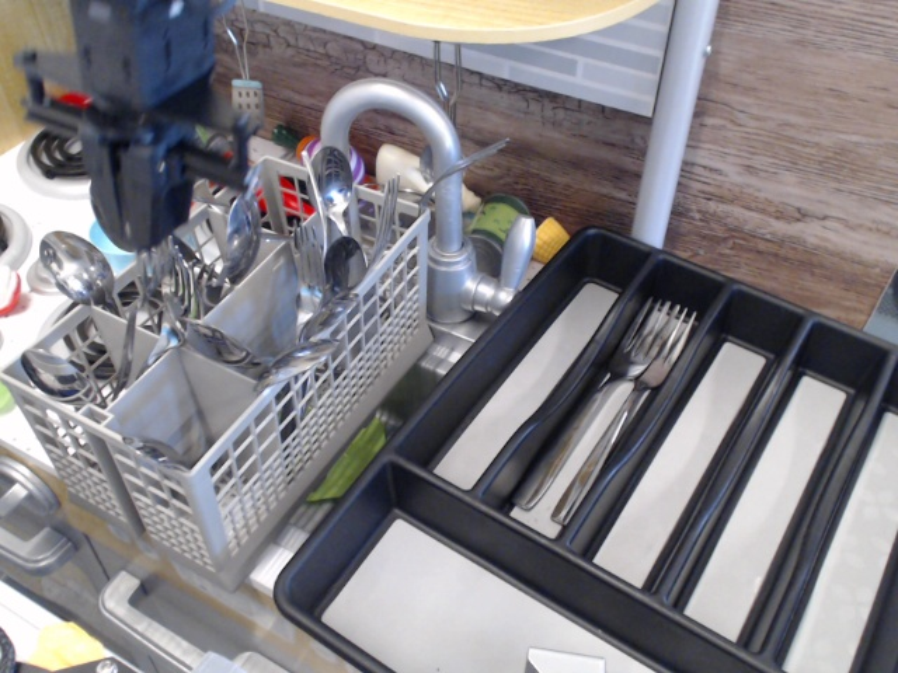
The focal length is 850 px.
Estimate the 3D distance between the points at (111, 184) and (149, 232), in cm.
2.3
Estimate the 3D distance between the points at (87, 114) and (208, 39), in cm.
5.4
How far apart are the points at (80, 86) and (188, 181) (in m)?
0.053
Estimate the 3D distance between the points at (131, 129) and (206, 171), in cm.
3.7
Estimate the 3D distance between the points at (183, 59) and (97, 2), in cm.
3.7
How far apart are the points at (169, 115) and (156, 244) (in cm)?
5.9
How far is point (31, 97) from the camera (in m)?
0.336
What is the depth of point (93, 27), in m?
0.295
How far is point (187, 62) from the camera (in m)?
0.321
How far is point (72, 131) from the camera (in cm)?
32.2
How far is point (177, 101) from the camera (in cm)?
31.3
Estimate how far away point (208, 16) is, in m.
0.324
